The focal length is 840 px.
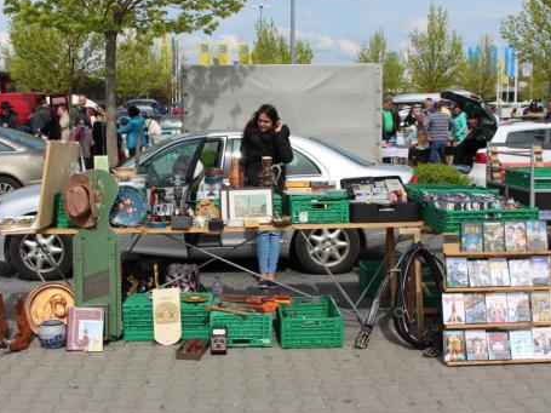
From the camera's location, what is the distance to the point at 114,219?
22.3ft

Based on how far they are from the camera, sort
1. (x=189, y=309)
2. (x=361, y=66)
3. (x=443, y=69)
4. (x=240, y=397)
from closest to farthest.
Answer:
(x=240, y=397)
(x=189, y=309)
(x=361, y=66)
(x=443, y=69)

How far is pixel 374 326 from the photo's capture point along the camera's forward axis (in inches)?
291

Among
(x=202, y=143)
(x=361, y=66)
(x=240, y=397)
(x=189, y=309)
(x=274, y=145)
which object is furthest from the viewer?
(x=361, y=66)

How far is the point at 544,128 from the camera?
1577cm

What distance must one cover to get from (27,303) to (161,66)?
1991 inches

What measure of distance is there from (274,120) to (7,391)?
12.5ft

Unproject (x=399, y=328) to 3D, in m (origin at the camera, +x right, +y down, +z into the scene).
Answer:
(0.99, 0.98, 6.67)

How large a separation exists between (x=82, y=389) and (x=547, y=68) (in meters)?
29.0

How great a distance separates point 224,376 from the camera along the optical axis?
611 centimetres

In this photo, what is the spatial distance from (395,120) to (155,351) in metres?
20.2

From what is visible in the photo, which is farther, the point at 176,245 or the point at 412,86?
the point at 412,86

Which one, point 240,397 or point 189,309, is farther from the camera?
point 189,309

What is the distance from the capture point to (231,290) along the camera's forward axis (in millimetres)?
8827

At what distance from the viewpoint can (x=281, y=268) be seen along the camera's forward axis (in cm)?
1014

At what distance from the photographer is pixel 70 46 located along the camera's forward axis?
3424 centimetres

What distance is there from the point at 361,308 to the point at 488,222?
7.03 ft

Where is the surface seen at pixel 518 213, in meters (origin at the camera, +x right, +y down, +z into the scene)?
(1.88, 0.06, 6.44)

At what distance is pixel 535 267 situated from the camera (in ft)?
20.8

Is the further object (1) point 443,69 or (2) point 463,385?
(1) point 443,69

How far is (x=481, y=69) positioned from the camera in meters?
59.6

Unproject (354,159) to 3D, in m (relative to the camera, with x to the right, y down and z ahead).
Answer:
(0.95, -0.57, 10.12)

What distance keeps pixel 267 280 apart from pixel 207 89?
8435mm
